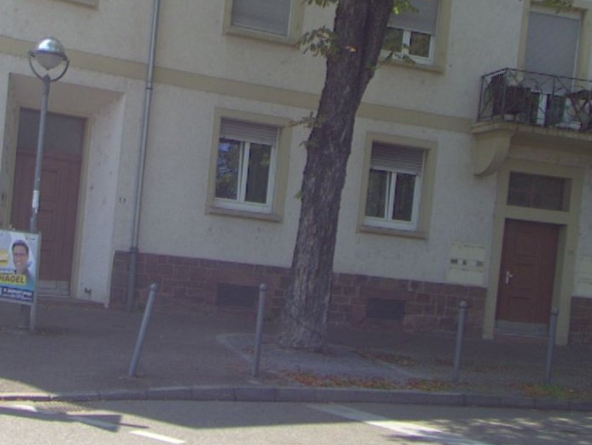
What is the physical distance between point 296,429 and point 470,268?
980cm

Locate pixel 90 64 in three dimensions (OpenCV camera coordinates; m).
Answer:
(-3.36, -2.48, 13.57)

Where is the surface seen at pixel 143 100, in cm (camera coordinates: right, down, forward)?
(-256, -197, 1406)

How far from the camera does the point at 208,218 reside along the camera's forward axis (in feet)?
48.2

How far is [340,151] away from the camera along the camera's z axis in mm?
11576

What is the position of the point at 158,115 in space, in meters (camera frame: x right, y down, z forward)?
(-2.35, -1.73, 14.22)

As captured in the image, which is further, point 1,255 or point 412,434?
point 1,255

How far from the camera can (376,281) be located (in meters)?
16.1

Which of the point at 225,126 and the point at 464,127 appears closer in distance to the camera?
the point at 225,126

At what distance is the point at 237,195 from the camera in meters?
15.2

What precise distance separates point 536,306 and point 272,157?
6.24 metres

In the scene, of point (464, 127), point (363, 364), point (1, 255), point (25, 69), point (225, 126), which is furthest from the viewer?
point (464, 127)

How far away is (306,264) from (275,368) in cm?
180

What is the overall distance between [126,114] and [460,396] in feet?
23.2

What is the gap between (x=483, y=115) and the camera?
55.7ft

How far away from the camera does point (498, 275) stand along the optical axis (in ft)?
56.0

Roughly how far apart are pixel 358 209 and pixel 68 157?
5.41 m

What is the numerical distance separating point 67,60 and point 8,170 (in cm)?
299

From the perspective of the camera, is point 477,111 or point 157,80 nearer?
point 157,80

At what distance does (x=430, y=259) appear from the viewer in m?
16.6

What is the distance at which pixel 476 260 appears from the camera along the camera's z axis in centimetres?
1693

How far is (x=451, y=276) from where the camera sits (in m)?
16.7

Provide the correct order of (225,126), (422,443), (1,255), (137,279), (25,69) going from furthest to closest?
1. (225,126)
2. (137,279)
3. (25,69)
4. (1,255)
5. (422,443)
